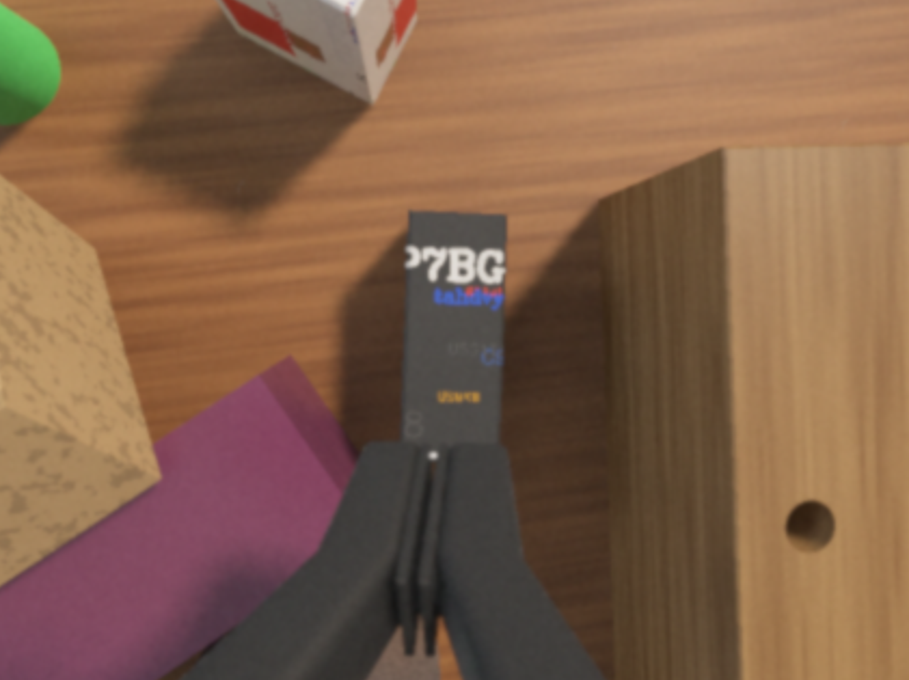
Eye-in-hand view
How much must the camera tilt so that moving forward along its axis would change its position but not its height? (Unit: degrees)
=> 84°
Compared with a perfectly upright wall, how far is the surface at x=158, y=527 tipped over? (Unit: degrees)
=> 90°
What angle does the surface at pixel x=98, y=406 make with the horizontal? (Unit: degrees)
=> 90°
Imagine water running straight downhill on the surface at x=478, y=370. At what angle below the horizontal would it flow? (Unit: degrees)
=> 0°
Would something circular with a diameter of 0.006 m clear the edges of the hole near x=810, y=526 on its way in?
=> Yes
